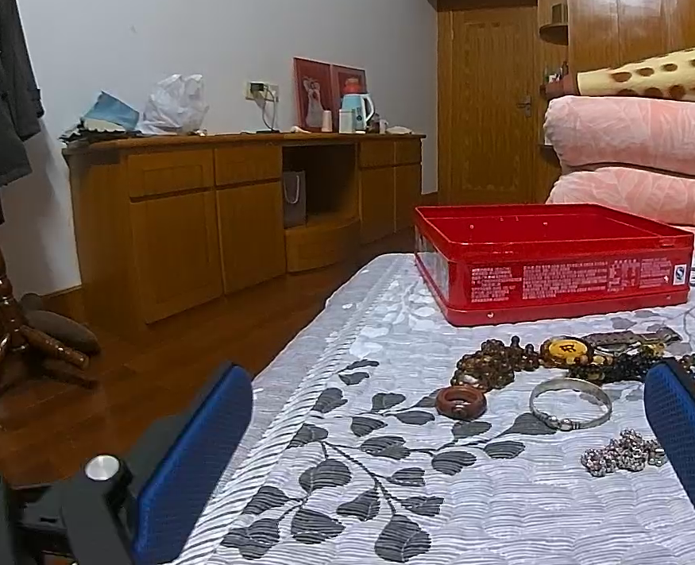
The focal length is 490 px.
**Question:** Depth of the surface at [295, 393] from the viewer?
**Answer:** 29.3 centimetres or so.

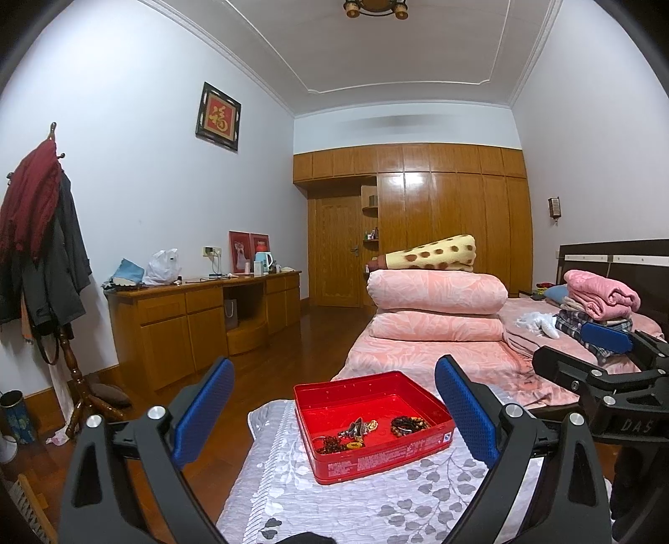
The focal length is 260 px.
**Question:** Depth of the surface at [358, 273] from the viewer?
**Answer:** 402.0 centimetres or so.

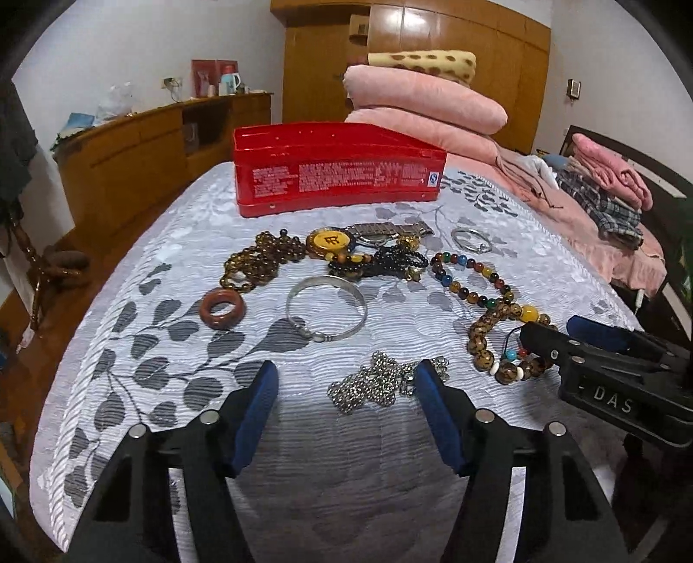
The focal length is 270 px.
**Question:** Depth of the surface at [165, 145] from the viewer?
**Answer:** 116.1 centimetres or so.

